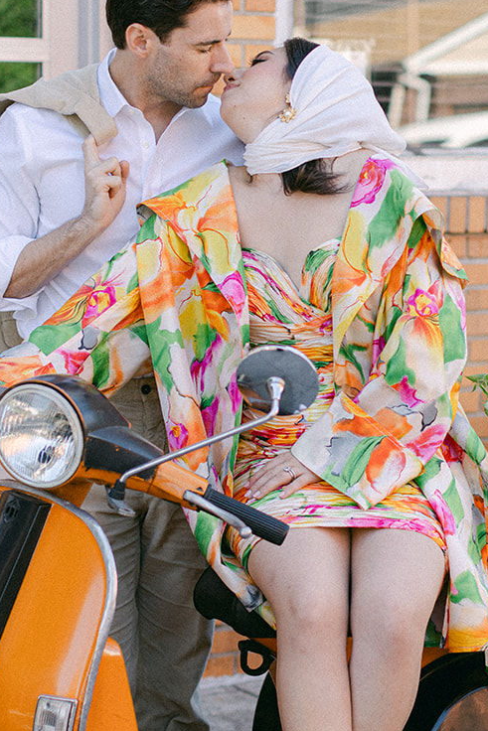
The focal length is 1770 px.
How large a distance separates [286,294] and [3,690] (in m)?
0.90

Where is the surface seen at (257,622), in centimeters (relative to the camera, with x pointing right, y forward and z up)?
(2, 316, -46)

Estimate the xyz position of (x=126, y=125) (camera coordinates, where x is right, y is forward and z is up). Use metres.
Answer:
(-0.23, 3.54, 0.48)

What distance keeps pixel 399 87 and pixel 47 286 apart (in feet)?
8.02

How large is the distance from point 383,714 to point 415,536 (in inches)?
12.2

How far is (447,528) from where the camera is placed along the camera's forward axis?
3162 mm

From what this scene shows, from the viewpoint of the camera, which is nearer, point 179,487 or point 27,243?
point 179,487

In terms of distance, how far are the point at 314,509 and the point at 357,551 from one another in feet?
0.34

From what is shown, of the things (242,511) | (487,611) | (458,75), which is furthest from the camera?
(458,75)

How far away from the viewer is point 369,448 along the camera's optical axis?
3171 millimetres

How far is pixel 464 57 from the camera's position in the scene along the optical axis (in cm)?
576

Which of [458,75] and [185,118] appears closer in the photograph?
[185,118]

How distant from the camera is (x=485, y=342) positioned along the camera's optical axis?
5613 mm

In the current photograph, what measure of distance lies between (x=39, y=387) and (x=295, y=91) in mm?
855

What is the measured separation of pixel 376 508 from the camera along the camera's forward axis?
3.10 meters

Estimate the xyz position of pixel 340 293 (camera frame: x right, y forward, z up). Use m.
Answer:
(0.18, 3.21, 0.13)

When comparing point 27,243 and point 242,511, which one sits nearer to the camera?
point 242,511

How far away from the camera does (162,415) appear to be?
11.3ft

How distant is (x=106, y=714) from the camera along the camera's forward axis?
2.86 m

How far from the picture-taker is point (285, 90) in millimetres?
3293

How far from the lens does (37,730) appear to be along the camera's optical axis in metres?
2.80

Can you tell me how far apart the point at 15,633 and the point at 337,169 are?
1.05 m

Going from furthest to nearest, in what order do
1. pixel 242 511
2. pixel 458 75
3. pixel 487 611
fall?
pixel 458 75
pixel 487 611
pixel 242 511
